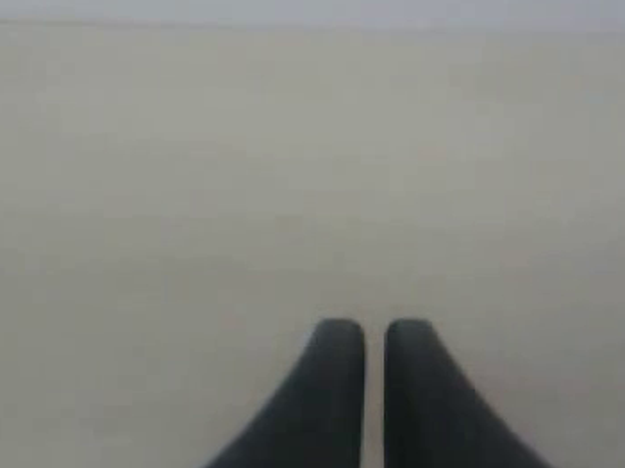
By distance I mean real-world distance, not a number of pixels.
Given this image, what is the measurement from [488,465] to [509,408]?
30.0cm

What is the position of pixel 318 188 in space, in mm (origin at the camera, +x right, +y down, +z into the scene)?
(4, -26, 499)

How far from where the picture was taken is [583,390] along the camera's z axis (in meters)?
0.370

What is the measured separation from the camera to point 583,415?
1.180 ft

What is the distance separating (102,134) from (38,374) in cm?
20.2

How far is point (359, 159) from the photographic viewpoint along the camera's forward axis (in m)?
0.524

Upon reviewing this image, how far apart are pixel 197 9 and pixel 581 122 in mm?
300

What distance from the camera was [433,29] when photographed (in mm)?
650

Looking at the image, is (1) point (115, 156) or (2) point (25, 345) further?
(1) point (115, 156)

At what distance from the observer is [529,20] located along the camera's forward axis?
2.098 feet

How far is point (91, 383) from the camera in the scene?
0.388 meters

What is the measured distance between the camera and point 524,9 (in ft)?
2.078

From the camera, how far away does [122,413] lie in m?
0.374

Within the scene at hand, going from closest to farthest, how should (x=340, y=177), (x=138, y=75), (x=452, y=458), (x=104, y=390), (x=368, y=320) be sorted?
(x=452, y=458), (x=368, y=320), (x=104, y=390), (x=340, y=177), (x=138, y=75)

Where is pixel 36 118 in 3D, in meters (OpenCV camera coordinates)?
(-0.175, -0.074, 0.575)

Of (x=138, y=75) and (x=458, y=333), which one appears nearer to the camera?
(x=458, y=333)

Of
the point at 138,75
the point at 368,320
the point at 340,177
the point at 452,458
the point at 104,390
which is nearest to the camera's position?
the point at 452,458

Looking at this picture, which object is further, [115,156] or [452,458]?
[115,156]

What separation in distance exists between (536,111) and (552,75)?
0.056m

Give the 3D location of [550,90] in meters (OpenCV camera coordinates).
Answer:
(0.163, -0.098, 0.588)

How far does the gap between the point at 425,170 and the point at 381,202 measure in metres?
0.043

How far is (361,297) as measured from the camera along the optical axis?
1.392 feet

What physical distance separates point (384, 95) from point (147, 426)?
30.0 centimetres
